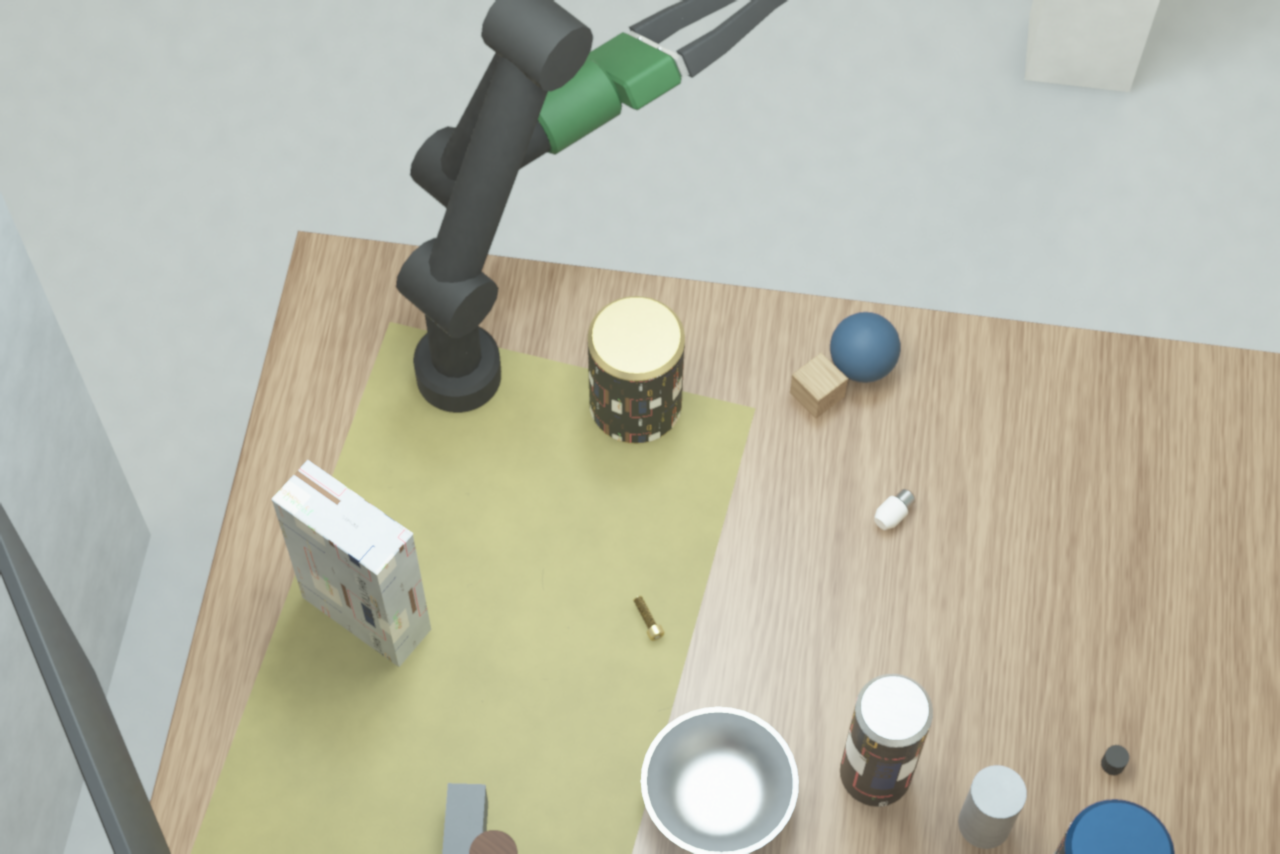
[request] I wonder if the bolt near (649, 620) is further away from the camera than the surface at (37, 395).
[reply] no
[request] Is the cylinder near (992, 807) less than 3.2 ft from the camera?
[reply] no
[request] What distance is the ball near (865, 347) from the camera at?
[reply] 5.7 ft
